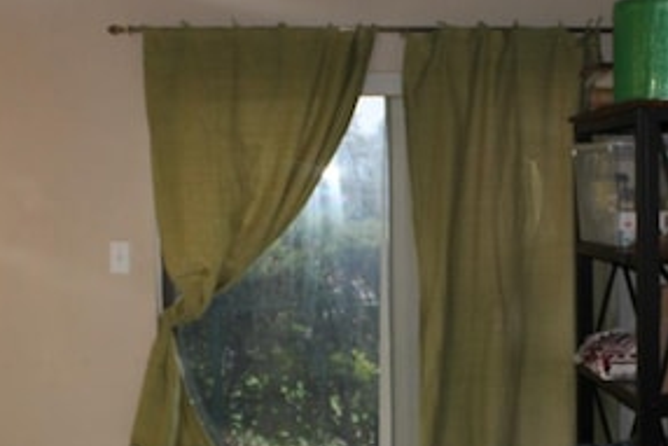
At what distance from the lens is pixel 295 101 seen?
4.25 meters

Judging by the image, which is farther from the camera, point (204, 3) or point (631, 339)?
point (204, 3)

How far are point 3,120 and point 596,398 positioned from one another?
237 cm

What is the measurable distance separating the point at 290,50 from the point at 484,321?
1207 millimetres

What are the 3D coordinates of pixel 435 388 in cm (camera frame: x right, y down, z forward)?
(37, 61, 423)

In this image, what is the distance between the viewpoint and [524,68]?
13.9 feet

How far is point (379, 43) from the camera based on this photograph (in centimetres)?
433

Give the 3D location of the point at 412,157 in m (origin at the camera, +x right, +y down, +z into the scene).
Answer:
(0.29, -0.24, 4.27)

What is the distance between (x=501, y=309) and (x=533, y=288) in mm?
145

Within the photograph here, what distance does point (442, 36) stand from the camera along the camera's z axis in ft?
13.9

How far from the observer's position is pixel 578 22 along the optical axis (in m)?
4.32

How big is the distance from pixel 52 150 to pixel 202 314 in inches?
31.4

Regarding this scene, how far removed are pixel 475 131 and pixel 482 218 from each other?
32 cm

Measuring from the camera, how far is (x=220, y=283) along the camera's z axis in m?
4.31

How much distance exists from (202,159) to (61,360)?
910 millimetres

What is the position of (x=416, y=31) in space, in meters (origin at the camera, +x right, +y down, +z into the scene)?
(0.31, -0.70, 4.28)

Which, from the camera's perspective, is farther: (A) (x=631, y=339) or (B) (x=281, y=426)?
(B) (x=281, y=426)

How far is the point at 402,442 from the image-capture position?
4433 mm

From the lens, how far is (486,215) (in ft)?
13.9

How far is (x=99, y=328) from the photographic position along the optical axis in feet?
14.4
